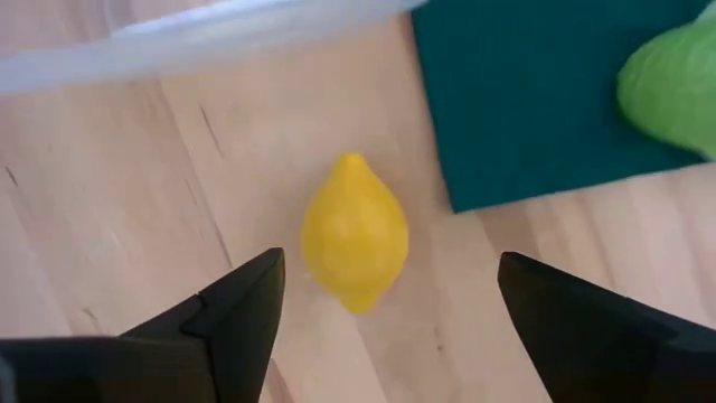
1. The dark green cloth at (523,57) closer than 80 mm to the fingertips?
Nope.
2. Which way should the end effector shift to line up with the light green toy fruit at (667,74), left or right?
Going by the photo, right.
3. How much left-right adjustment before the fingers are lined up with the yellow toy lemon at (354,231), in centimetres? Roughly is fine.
For the yellow toy lemon at (354,231): 1 cm to the left.
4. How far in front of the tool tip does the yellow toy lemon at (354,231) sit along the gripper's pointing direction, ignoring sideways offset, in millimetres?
28 mm along the approach axis.
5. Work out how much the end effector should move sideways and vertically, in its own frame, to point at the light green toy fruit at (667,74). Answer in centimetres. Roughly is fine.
To center the light green toy fruit at (667,74) on the tool axis, the gripper moves 11 cm to the right and 5 cm up.
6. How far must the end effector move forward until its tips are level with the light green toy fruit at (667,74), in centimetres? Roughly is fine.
Something like 5 cm.
